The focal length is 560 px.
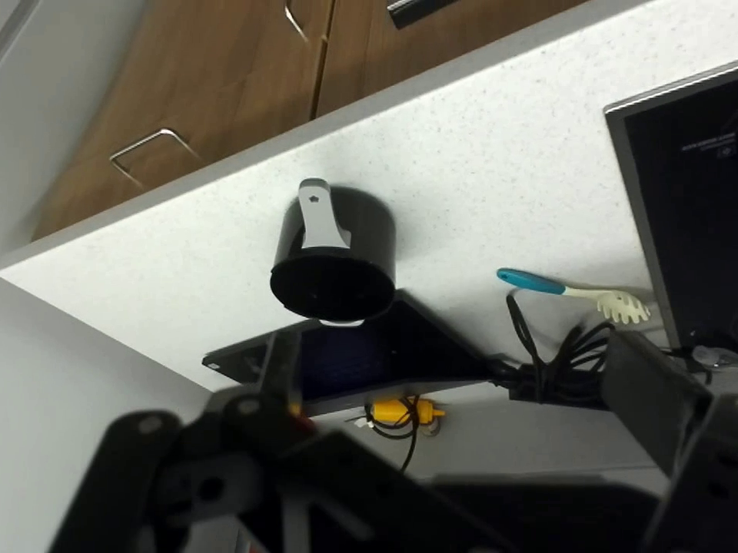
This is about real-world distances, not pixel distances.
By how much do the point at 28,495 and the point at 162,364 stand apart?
0.255m

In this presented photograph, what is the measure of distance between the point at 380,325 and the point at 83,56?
73.3 cm

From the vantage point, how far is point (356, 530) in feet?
0.262

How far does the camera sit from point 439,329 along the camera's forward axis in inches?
28.08

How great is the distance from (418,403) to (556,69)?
63.1 cm

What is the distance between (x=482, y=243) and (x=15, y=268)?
0.540m

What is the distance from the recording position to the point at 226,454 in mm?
110

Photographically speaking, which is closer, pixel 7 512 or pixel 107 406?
pixel 7 512

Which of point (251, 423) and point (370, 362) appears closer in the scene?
point (251, 423)

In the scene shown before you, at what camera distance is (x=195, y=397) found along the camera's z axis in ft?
3.346

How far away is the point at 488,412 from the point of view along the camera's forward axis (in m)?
0.926

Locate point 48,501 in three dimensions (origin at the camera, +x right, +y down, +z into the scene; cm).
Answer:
(-43.0, 30.2, 73.5)

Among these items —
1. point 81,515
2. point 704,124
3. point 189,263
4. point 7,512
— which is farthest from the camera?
point 7,512

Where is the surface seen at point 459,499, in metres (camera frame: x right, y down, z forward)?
(0.014, 0.035, 0.090)

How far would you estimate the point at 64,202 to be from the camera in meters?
0.668

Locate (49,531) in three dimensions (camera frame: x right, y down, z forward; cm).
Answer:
(-42.2, 33.8, 72.5)

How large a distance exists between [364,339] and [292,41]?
37.6cm

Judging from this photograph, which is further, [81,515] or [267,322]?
[267,322]

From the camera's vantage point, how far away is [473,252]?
584mm

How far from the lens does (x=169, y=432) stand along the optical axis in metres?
0.104

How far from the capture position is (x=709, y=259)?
1.820 ft

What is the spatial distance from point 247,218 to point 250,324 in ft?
0.755

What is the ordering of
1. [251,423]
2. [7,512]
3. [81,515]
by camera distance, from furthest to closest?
1. [7,512]
2. [251,423]
3. [81,515]
